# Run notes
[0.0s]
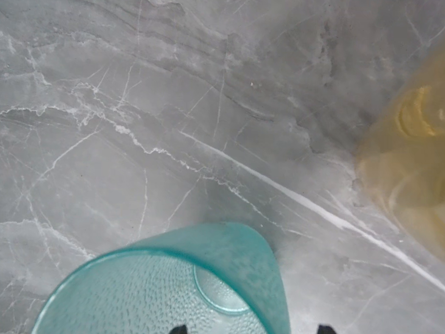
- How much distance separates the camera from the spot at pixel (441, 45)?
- 163 mm
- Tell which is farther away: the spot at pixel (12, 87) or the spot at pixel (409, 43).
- the spot at pixel (12, 87)
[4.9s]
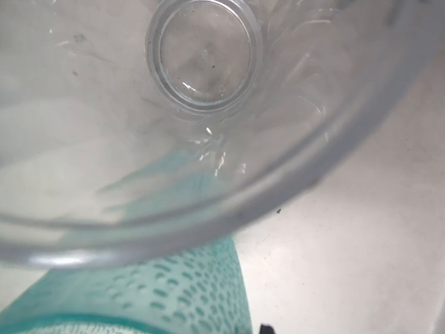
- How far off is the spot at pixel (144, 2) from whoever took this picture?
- 156 mm
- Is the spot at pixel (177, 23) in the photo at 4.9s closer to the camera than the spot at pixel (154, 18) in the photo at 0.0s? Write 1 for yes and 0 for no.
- 1
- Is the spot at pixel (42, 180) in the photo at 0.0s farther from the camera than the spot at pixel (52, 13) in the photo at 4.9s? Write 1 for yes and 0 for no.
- 1
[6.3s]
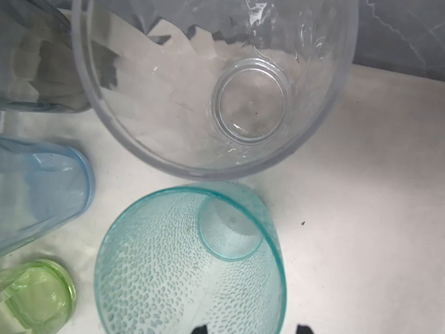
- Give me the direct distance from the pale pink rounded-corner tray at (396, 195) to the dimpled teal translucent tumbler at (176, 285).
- 166 mm
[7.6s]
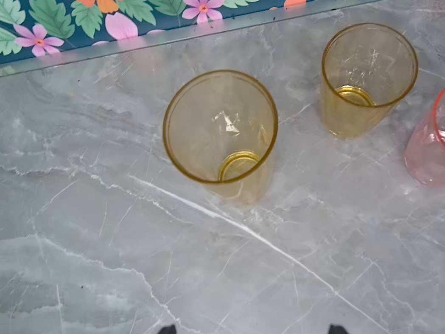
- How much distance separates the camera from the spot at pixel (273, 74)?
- 370 mm
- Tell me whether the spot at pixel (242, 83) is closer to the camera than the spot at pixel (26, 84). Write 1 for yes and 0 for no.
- 1
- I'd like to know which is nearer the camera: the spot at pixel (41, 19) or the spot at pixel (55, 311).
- the spot at pixel (55, 311)
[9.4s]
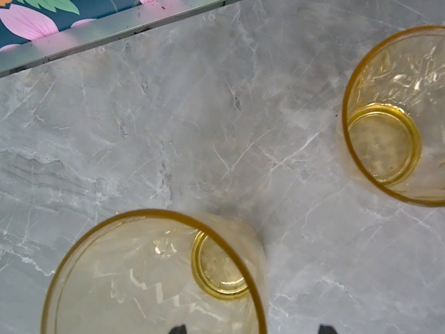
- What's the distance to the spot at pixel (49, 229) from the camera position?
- 275 mm
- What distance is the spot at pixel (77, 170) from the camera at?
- 275 mm
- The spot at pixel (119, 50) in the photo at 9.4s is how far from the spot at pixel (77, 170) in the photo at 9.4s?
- 110 mm
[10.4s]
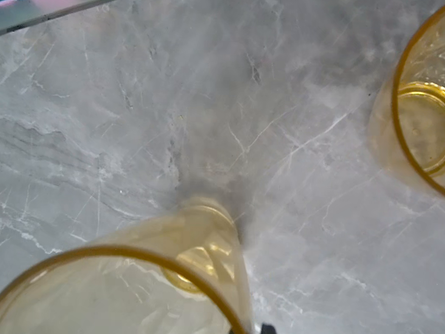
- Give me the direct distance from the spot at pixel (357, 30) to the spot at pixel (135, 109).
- 180 mm
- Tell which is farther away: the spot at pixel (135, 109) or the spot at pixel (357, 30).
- the spot at pixel (135, 109)
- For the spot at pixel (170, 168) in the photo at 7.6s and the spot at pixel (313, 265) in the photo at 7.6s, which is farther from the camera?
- the spot at pixel (170, 168) in the photo at 7.6s
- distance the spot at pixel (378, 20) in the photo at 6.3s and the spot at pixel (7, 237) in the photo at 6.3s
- 275 mm
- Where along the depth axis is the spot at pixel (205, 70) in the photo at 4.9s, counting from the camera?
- 160 mm
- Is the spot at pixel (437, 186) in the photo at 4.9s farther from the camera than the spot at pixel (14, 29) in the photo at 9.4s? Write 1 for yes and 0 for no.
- 0
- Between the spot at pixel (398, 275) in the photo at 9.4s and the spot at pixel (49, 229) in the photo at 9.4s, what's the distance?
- 301 mm
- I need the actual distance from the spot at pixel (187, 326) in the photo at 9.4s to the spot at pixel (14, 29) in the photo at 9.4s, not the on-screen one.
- 312 mm
